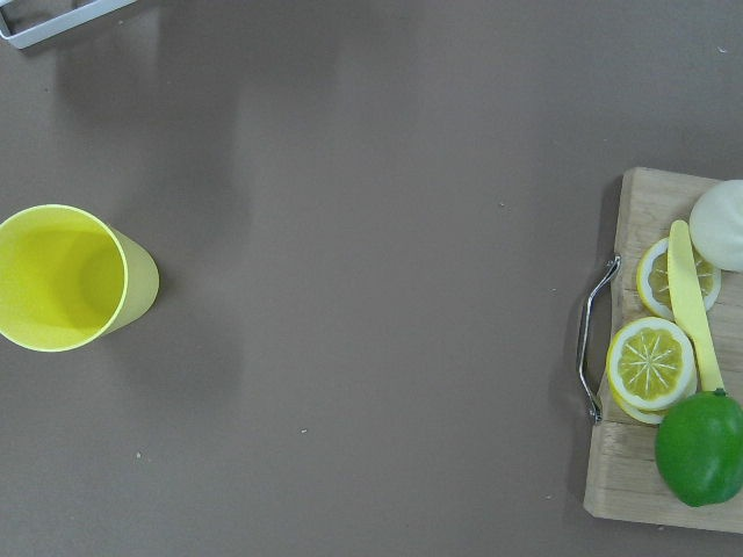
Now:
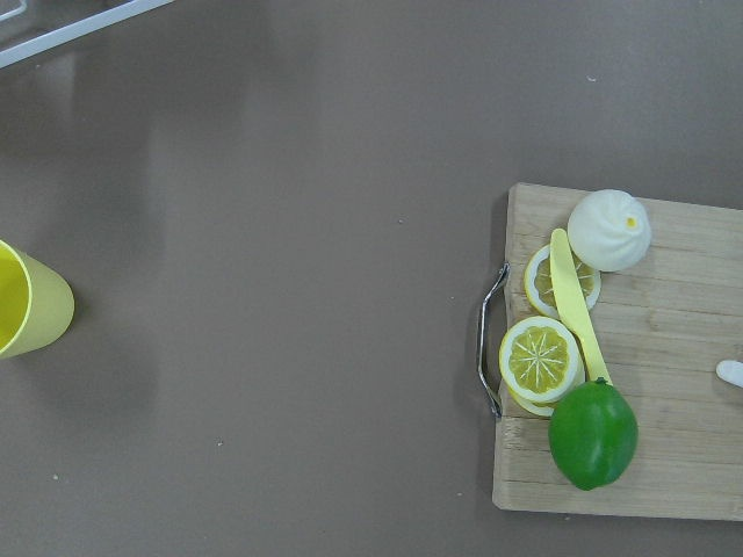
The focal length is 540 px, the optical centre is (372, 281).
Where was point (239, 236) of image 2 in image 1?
[329, 214]
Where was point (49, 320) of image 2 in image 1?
[138, 300]
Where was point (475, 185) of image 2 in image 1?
[585, 166]
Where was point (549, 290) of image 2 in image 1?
[665, 288]
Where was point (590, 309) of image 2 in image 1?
[707, 310]
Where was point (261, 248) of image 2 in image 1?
[352, 228]
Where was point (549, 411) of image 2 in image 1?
[656, 419]
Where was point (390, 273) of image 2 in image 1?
[488, 260]
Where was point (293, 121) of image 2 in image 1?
[390, 89]
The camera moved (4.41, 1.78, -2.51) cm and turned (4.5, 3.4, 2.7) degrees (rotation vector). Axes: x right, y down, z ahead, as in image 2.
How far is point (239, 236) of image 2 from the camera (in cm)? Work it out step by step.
Match in image 1: (329, 214)
Lens distortion: small
Corrected for the turn = (329, 214) rotated by (-4.5, -3.4, -2.7) degrees = (295, 259)
Parallax in x = 295 − 239 = 56 px
Pixels from centre = 295 − 372 = -77 px
Depth = (focal length × move right − pixels from centre × move ahead) / parallax = (540 × 4.41 − (-77) × (-2.51)) / 56 = (2381.4 − 193.27) / 56 = 2188.13 / 56 = 39.1 cm
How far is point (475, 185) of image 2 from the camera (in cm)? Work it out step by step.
Match in image 1: (585, 166)
Lens distortion: small
Corrected for the turn = (585, 166) rotated by (-4.5, -3.4, -2.7) degrees = (542, 203)
Parallax in x = 542 − 475 = 67 px
Pixels from centre = 542 − 372 = 170 px
Depth = (focal length × move right − pixels from centre × move ahead) / parallax = (540 × 4.41 − 170 × (-2.51)) / 67 = (2381.4 − (-426.7)) / 67 = 2808.1 / 67 = 41.9 cm
